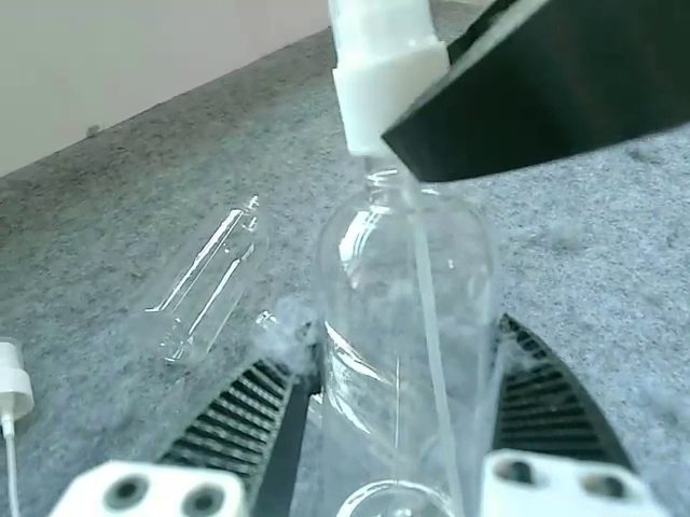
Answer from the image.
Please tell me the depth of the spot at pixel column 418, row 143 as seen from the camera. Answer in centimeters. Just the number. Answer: 7.8
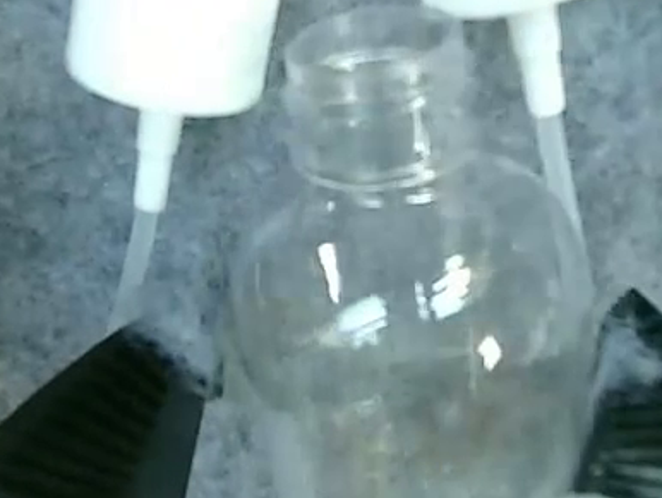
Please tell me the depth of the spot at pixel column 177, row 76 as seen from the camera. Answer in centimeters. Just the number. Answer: 7.7
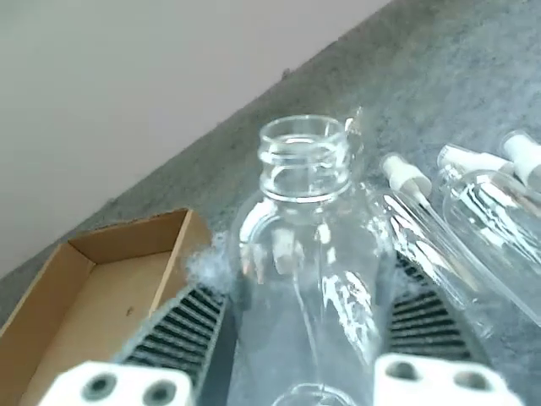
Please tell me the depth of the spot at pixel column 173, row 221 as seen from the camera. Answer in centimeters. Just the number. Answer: 30.7
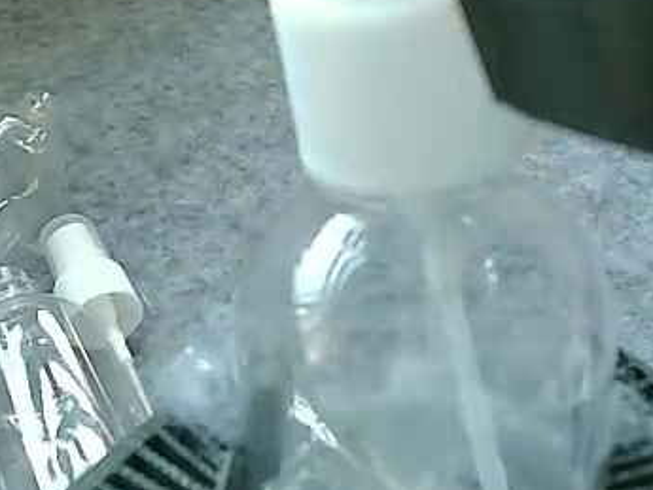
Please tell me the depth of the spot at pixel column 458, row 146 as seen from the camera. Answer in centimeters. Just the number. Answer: 7.4
